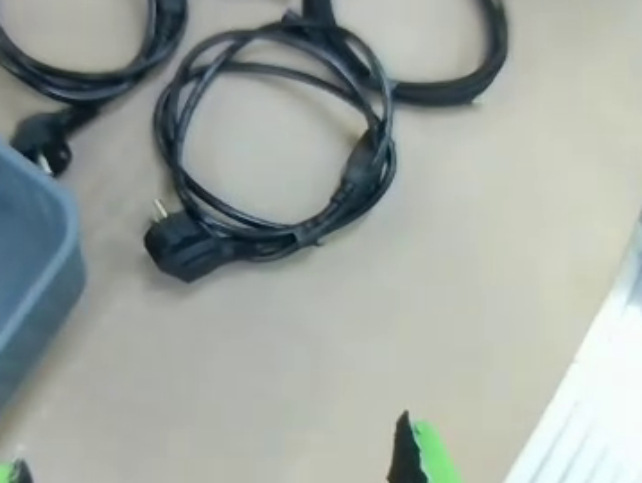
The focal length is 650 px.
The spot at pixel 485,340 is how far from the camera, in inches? approx. 17.2 inches
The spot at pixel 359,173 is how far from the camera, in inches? approx. 16.5 inches
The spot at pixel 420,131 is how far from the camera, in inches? approx. 18.1 inches
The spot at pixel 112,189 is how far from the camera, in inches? approx. 15.8 inches
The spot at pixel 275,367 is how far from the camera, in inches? approx. 15.8 inches
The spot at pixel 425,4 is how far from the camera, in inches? approx. 19.1 inches
